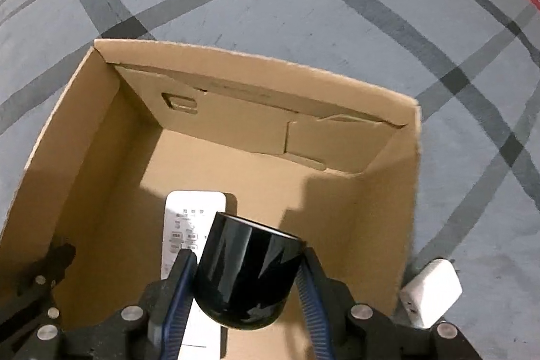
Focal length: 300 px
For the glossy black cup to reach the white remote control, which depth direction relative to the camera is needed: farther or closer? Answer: farther
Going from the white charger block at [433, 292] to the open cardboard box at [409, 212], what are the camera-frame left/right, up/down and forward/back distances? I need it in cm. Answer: left: 7.8, up: 7.8, back: 7.2
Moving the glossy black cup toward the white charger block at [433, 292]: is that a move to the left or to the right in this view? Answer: right
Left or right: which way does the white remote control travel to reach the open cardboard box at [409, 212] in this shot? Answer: right
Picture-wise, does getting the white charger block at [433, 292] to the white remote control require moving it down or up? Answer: up
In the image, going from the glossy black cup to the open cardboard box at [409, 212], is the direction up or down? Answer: up
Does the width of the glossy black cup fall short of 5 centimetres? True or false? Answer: True
